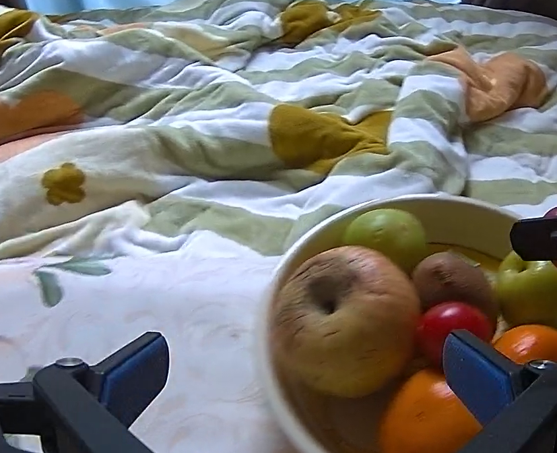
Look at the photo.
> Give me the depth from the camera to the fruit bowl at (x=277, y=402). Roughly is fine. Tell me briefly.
Roughly 21 centimetres from the viewpoint.
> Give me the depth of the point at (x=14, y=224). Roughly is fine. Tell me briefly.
Roughly 60 centimetres from the viewpoint.
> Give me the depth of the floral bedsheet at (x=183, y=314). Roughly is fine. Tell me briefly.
Roughly 29 centimetres from the viewpoint.
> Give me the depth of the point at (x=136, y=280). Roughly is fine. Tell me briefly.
Roughly 31 centimetres from the viewpoint.
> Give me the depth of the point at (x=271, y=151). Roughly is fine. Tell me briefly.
Roughly 65 centimetres from the viewpoint.
